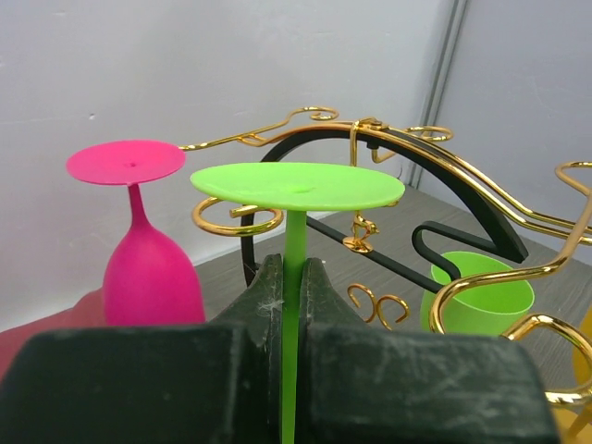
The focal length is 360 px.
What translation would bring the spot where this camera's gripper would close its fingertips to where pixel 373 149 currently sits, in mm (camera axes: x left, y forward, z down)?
(-53, 88, -66)

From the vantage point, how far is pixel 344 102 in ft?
2.17

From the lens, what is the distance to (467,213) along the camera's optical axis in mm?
784

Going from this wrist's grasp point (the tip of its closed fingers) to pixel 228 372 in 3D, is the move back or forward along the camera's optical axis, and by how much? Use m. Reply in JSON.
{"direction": "back", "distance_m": 0.116}

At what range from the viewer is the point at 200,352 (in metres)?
0.03

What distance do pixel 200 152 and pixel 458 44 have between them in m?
0.61

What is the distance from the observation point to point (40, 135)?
38.3 cm

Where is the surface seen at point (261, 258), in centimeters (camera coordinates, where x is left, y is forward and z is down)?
(5.6, 58.7, 5.7)

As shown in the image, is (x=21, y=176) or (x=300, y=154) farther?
(x=300, y=154)

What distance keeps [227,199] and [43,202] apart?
40.3 cm

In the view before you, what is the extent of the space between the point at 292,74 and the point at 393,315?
389 mm

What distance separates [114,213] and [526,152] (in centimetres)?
75.8

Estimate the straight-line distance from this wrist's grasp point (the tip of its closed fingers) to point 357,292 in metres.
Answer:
0.40

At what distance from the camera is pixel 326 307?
3.61 inches

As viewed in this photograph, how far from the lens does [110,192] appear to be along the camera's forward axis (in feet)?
1.50

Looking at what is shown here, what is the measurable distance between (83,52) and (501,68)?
2.391ft

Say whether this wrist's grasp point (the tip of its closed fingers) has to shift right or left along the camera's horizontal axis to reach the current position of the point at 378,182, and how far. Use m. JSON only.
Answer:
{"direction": "right", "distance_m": 0.033}

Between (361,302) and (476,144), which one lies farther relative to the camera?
(476,144)

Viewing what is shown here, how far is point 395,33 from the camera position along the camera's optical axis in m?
0.67

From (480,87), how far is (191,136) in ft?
2.01

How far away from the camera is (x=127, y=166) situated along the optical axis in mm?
242

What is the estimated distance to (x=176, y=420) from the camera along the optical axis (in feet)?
0.10

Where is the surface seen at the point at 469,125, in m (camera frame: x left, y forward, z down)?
(-0.382, 0.795, -0.217)

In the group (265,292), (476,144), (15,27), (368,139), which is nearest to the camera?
(265,292)

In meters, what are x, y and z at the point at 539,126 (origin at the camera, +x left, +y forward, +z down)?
(-0.471, 0.693, -0.188)

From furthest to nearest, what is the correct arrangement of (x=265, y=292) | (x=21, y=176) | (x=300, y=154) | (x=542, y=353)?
(x=300, y=154)
(x=542, y=353)
(x=21, y=176)
(x=265, y=292)

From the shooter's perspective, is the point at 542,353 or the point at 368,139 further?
the point at 542,353
